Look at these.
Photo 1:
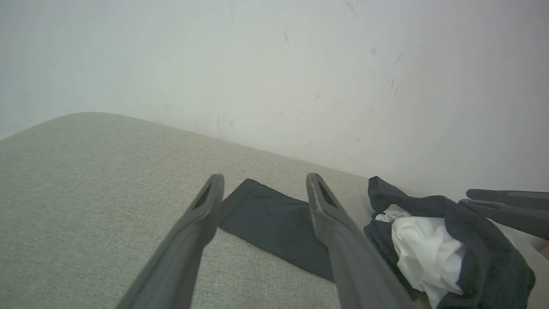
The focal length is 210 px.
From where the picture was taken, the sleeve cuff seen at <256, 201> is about 11.3 inches away.
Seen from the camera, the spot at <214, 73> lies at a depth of 20.5 inches.
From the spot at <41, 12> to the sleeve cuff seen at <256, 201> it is 26.7 inches.
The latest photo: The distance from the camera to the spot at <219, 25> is 18.4 inches.
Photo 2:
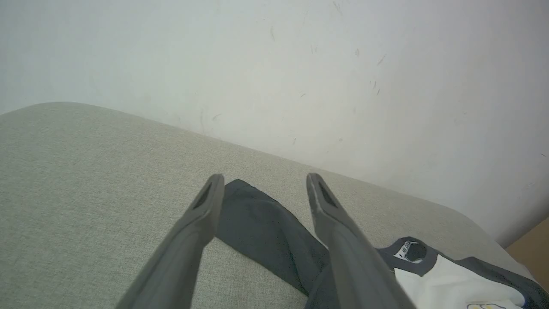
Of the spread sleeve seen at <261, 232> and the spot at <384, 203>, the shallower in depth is the spread sleeve seen at <261, 232>.
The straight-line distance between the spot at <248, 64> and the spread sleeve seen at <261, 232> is 15.6 inches.
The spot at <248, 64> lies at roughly 19.8 inches from the camera.
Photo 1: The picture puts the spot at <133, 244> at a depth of 8.0 inches.
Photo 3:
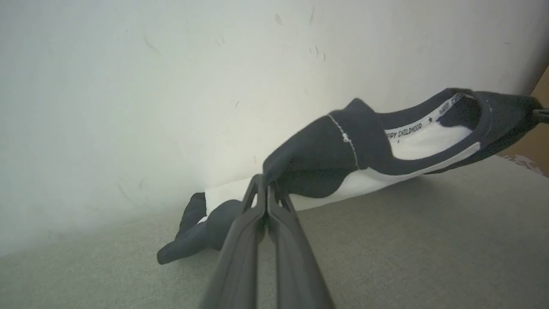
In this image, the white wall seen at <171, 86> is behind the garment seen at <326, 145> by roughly 8.9 inches.
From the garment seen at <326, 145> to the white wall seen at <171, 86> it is 12.2 inches.
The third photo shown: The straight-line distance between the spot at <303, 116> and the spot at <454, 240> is 12.4 inches.
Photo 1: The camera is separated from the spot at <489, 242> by 6.5 inches.
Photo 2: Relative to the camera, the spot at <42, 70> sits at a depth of 19.6 inches.
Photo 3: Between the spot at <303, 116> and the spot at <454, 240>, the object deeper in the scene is the spot at <303, 116>.
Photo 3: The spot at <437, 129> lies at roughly 6.5 inches from the camera.
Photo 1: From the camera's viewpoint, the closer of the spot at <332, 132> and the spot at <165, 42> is the spot at <165, 42>.
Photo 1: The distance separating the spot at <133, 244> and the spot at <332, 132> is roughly 20.0 inches.
